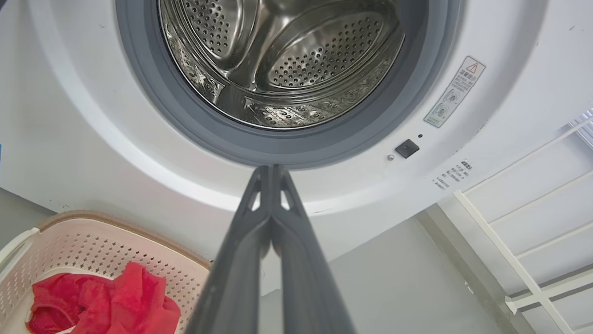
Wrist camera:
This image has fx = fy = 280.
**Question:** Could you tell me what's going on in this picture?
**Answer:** A gripper is pointed toward the open door of a white front-loading washing machine, with a pale pink basket holding red fabric at the lower left and a white rack at the right.

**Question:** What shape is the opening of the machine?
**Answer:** The opening is round.

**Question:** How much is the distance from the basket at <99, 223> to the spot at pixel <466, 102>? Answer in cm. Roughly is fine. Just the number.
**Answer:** 50

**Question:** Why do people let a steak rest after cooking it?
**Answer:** So it keeps its juices

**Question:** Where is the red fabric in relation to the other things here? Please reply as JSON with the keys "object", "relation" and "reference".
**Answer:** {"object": "red fabric", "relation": "in", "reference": "pale pink basket"}

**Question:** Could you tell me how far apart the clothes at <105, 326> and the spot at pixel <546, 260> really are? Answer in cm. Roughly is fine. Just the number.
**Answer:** 255

